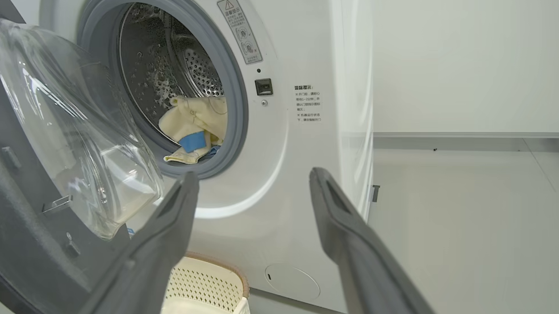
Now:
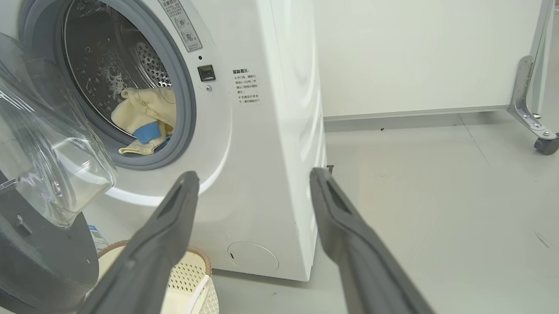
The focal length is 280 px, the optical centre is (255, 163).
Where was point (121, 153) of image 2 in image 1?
[166, 161]
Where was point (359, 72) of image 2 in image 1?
[415, 88]
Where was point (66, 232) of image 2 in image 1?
[109, 244]
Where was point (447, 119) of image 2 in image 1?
[511, 143]
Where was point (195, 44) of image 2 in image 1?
[255, 56]
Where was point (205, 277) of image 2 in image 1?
[243, 299]
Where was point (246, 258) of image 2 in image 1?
[284, 281]
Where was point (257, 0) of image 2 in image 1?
[330, 12]
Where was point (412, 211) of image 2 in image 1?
[469, 245]
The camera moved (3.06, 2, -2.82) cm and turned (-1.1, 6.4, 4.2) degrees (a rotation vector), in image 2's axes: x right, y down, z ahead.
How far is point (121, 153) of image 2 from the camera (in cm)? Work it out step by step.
Match in image 1: (166, 161)
Lens distortion: small
With the camera's turn undone = (166, 161) rotated by (1.1, -6.4, -4.2) degrees = (130, 163)
Disparity in y = 163 - 153 = 10 px
Pixels from centre = 163 - 163 = 0 px
Depth = (focal length * move down - pixels from centre * move ahead) / disparity = (280 * 2 - 0 * (-2.82)) / 10 = (560 - 0) / 10 = 560 / 10 = 56.0 cm
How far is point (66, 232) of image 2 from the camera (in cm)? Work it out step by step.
Match in image 1: (109, 244)
Lens distortion: small
With the camera's turn undone = (109, 244) rotated by (1.1, -6.4, -4.2) degrees = (74, 256)
Disparity in y = 256 - 232 = 24 px
Pixels from centre = 256 - 163 = 93 px
Depth = (focal length * move down - pixels from centre * move ahead) / disparity = (280 * 2 - 93 * (-2.82)) / 24 = (560 - (-262.26)) / 24 = 822.26 / 24 = 34.3 cm
